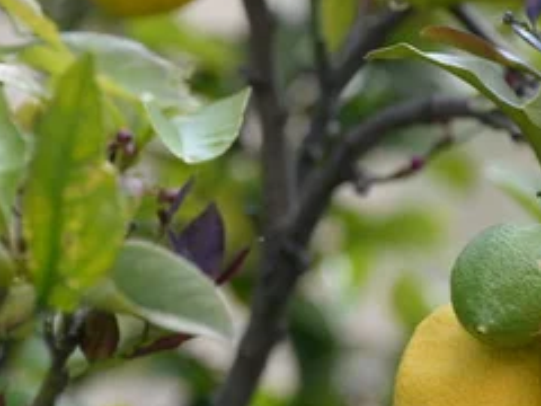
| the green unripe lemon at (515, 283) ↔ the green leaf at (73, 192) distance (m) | 0.158 |
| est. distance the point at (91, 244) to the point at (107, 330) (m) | 0.103 |
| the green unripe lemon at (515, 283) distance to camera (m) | 0.872 |
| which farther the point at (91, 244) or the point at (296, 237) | point at (296, 237) |
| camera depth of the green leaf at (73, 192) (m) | 0.829 |
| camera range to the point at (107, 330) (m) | 0.923 |
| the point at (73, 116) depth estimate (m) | 0.828 |
